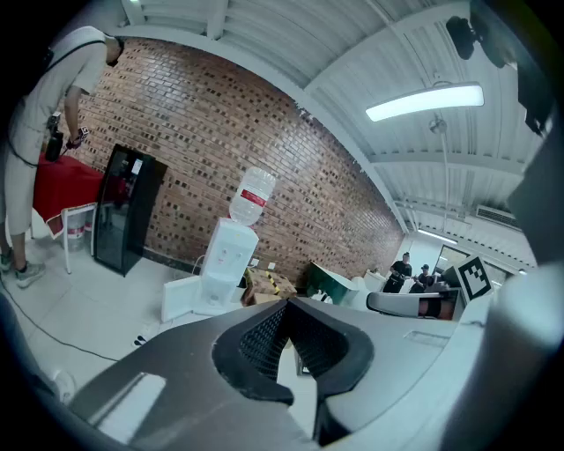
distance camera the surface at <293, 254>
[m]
1.84
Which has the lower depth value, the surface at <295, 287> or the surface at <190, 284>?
surface at <190, 284>
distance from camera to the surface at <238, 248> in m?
0.90
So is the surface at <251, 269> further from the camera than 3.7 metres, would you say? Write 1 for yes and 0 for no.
0
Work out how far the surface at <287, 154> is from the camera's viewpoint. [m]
1.43
